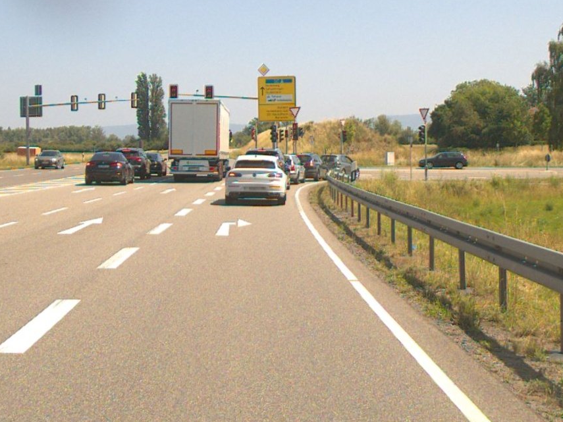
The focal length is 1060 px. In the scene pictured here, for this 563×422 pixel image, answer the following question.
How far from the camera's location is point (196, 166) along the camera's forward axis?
52.9 metres

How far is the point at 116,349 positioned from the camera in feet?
27.2

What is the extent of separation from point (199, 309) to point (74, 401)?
3918mm

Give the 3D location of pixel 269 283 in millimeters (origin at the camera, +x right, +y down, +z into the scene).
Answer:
(-142, 818, 12685)

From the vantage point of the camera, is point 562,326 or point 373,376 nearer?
point 373,376

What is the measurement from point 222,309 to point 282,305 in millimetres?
641

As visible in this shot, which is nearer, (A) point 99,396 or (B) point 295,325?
(A) point 99,396

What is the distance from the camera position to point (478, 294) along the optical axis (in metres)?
11.8

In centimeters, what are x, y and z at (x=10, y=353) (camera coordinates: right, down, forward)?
(-206, 104, 808)

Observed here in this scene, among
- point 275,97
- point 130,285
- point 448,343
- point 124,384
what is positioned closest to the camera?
point 124,384

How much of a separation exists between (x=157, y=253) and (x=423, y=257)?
158 inches

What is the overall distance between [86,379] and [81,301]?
3795mm

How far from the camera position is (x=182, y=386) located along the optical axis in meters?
7.05

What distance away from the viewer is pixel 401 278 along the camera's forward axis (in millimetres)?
13149

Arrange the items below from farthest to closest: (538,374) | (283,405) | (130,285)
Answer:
(130,285) → (538,374) → (283,405)

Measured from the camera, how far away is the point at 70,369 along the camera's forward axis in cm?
761

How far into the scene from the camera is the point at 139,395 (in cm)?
682

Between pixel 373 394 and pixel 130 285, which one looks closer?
pixel 373 394

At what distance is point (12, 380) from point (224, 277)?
20.3ft

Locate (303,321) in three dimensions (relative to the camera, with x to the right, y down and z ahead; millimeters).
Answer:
(206, 982, 9975)

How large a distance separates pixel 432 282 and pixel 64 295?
14.3 feet

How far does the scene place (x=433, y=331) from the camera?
9329mm

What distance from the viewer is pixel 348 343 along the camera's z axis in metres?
8.73
